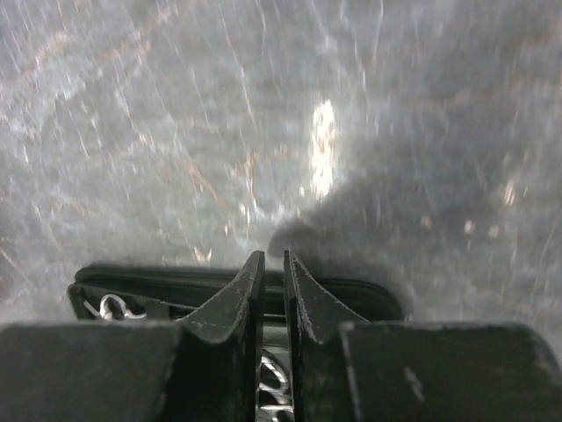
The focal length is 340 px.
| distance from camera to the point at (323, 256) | 5.7 in |
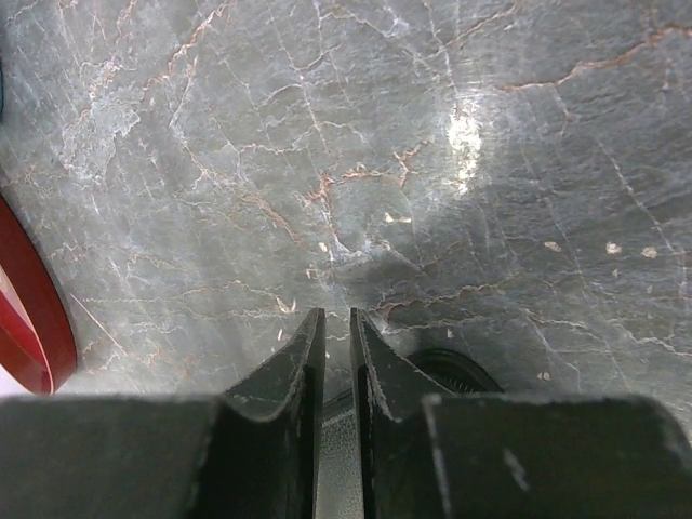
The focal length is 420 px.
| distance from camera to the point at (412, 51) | 4.2 in |
